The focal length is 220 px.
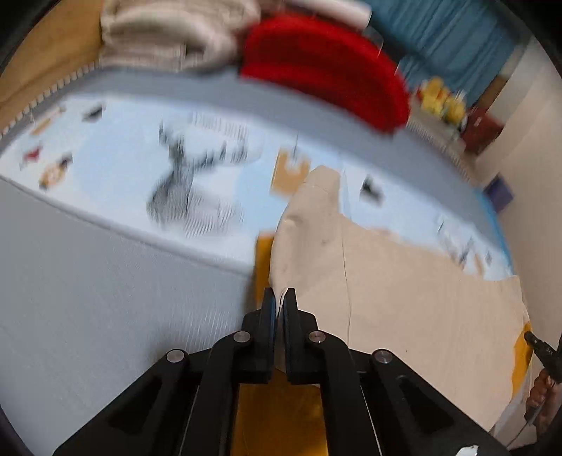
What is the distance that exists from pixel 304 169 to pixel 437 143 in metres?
1.278

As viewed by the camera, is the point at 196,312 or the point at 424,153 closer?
the point at 196,312

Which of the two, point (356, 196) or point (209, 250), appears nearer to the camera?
point (209, 250)

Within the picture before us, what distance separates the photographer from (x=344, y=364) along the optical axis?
0.058m

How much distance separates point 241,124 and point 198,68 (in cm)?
32.3

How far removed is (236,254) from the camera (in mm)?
234

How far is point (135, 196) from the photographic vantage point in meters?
0.226

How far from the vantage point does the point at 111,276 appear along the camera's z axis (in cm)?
17.0

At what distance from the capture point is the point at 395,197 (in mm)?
422

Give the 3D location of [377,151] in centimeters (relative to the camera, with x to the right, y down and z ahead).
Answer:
(27.7, -24.8, 53.0)

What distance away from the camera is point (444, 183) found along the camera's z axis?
656 mm

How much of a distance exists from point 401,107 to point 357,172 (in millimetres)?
390

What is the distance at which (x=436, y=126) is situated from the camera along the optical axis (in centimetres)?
93.5

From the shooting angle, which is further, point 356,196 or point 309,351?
point 356,196

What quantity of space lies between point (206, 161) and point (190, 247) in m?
0.146

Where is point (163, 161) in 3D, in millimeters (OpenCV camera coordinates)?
(-170, -114, 270)

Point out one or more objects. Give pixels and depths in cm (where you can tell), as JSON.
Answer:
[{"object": "pale blue printed sheet", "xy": [123, 147], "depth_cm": 25.9}, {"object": "grey bed cover", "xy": [87, 298]}, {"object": "red knit", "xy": [326, 66], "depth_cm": 46.7}, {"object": "garment", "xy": [404, 280], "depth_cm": 22.7}]

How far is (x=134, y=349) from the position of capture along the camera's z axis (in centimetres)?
14.5
